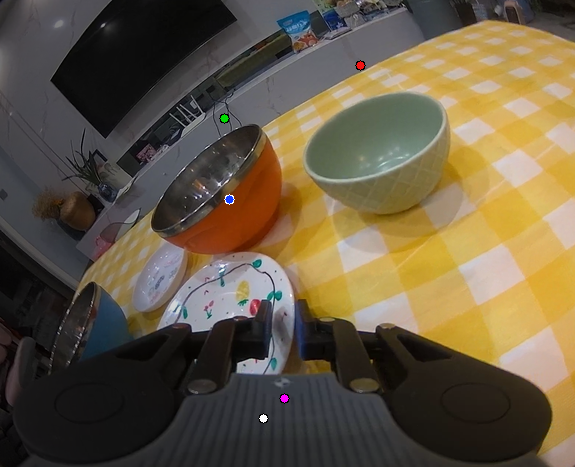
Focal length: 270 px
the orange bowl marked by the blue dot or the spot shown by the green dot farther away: the spot shown by the green dot
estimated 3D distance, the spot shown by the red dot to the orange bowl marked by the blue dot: 57.8 inches
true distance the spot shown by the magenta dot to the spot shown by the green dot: 62.1 inches
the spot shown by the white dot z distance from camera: 1.8 inches
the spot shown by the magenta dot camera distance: 2.0 inches
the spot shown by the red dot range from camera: 49.7 inches
